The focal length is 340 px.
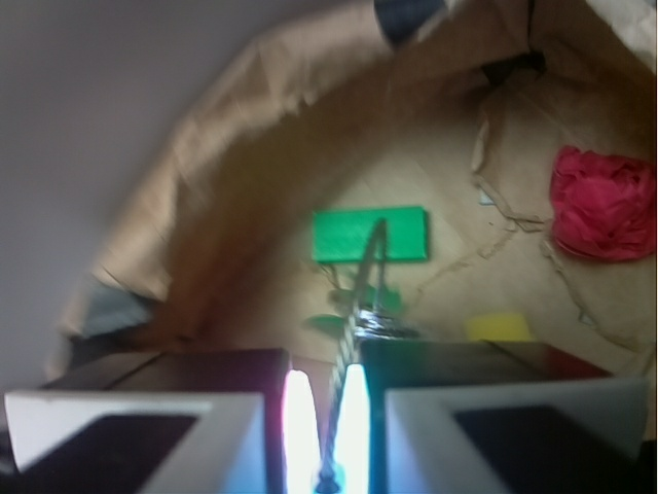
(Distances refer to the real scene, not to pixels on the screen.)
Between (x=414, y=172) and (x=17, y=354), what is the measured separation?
270 mm

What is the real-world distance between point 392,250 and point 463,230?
0.041 m

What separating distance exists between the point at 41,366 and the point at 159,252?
0.594 ft

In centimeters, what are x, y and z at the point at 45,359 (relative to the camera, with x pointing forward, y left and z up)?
(21.3, 17.9, -7.2)

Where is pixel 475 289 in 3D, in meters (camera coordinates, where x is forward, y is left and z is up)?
(0.177, -0.086, -0.020)

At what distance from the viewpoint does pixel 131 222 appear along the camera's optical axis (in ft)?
0.396

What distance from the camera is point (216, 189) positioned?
0.131 meters

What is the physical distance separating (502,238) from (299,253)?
0.367 feet

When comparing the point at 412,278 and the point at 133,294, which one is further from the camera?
the point at 412,278

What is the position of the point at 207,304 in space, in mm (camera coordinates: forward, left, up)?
(204, 64, -31)

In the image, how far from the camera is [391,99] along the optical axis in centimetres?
17.1

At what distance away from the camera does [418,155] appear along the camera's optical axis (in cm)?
19.2

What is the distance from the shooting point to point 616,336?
153 millimetres

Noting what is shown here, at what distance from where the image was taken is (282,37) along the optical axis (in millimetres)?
114

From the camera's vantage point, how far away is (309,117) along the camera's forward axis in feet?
0.478

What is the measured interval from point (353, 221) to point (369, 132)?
0.051m

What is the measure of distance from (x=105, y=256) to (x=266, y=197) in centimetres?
9.0

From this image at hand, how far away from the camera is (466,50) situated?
122mm

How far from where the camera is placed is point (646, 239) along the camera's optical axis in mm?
133

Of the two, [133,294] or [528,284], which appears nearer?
[133,294]
